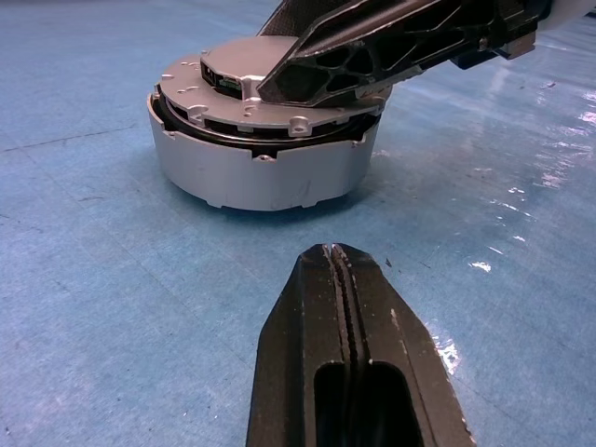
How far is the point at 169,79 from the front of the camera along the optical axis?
0.145 m

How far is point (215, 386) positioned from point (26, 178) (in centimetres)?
12.9

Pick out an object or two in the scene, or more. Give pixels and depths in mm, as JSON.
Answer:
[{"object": "housing", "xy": [261, 178], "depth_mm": 127}]

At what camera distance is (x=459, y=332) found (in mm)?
111

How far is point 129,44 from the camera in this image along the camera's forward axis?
1.038 ft

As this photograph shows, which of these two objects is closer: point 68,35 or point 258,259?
point 258,259

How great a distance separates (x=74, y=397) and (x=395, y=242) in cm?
11.2

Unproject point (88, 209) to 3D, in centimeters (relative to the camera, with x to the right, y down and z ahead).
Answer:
(-8.1, -0.7, 14.2)

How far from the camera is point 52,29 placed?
33.2 centimetres

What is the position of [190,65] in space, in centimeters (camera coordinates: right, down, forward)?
(-4.6, -6.9, 15.7)

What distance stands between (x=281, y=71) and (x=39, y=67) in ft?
0.762

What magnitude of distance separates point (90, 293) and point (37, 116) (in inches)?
5.61

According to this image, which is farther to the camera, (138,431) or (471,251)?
(471,251)

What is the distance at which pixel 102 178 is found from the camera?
0.523 feet

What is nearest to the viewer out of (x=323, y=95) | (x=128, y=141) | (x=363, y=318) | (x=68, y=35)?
(x=363, y=318)

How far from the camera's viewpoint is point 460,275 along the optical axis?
0.130 m

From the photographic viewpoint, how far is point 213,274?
0.398 ft

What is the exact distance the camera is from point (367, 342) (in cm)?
6.2
